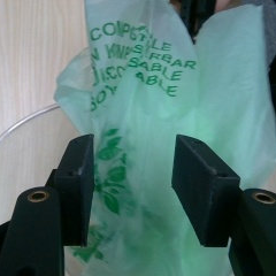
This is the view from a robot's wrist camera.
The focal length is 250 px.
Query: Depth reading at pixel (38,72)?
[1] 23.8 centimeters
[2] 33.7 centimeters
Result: [2] 33.7 centimeters
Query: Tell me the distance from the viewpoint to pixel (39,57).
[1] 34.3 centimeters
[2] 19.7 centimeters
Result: [1] 34.3 centimeters
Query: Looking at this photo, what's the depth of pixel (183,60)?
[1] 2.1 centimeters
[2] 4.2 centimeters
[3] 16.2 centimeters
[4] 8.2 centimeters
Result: [3] 16.2 centimeters
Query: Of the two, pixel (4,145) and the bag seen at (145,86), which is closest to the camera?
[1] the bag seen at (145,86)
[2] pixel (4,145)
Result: [1] the bag seen at (145,86)
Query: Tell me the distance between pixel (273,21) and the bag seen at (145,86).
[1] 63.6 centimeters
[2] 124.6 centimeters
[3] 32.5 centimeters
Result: [2] 124.6 centimeters
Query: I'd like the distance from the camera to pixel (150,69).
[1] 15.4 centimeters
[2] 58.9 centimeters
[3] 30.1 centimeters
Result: [1] 15.4 centimeters
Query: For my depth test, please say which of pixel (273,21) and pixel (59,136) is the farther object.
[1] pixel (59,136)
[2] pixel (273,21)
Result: [2] pixel (273,21)
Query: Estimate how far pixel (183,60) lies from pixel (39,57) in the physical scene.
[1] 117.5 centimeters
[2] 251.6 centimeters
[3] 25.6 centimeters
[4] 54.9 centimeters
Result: [3] 25.6 centimeters
